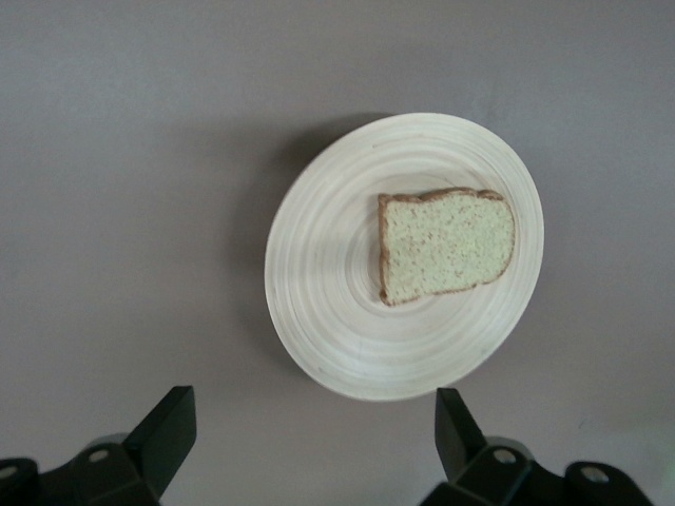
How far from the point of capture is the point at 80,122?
327 millimetres

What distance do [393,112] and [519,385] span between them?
408mm

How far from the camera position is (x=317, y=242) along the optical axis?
1.302ft

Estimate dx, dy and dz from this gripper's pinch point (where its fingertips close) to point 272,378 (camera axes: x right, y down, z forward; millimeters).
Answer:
(-65, 73, 289)

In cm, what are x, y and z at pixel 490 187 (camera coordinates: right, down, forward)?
(15.6, -7.3, 42.3)

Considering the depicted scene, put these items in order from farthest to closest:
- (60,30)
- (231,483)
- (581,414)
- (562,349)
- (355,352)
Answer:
1. (581,414)
2. (562,349)
3. (231,483)
4. (355,352)
5. (60,30)

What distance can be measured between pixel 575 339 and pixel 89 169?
2.009 feet

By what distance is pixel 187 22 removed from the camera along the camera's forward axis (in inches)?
12.84

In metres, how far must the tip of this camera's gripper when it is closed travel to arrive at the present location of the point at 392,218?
0.264

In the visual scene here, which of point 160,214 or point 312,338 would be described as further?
point 312,338

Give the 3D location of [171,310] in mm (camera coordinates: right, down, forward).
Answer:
(-164, 51, 395)

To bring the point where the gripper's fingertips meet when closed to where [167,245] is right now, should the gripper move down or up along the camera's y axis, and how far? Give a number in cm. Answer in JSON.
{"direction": "up", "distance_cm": 7.4}

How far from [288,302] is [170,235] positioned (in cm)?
12.5

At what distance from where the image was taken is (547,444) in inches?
24.36

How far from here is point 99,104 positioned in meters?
0.327

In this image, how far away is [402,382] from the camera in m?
0.462

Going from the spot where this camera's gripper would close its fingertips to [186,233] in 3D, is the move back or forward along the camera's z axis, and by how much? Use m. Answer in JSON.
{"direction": "forward", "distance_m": 0.213}

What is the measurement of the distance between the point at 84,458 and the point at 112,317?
1.036 ft

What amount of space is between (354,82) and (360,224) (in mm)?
134

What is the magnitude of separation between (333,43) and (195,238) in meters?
0.217

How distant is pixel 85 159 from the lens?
336 mm

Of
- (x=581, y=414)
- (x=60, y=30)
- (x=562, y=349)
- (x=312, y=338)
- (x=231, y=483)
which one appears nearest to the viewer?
(x=60, y=30)

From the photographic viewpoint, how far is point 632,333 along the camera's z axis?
0.593m

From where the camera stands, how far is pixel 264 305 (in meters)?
0.425

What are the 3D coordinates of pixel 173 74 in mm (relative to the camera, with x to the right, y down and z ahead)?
(-138, -151, 334)

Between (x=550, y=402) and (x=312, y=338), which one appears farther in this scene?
(x=550, y=402)
